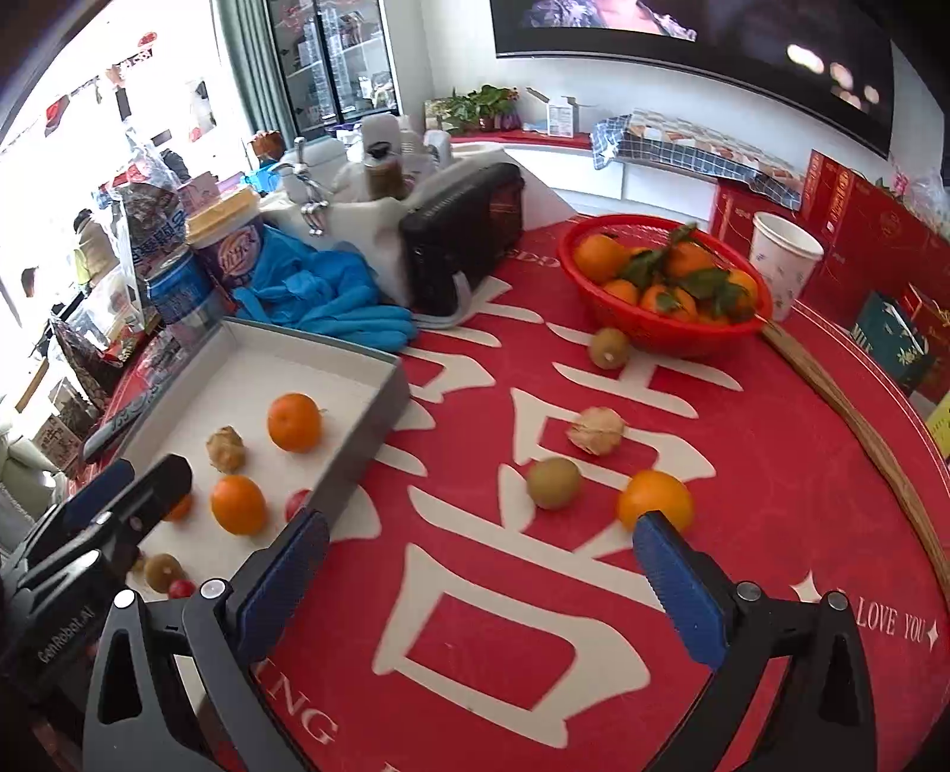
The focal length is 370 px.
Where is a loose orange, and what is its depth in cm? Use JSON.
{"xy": [655, 500], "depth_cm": 14.6}
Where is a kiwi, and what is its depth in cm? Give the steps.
Position in the image: (553, 483)
Endpoints: (527, 491), (581, 476)
Apparent span = √((581 − 527)² + (491 − 476)²) = 56 px
Real span ≈ 2.7 cm
Distance from the camera = focal length × real span / apparent span = 370 × 2.7 / 56 = 17.8 cm
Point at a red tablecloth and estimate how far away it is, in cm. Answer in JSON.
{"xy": [772, 475], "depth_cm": 16.8}
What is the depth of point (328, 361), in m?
0.24
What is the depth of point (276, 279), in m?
0.28
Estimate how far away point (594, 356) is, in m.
0.23
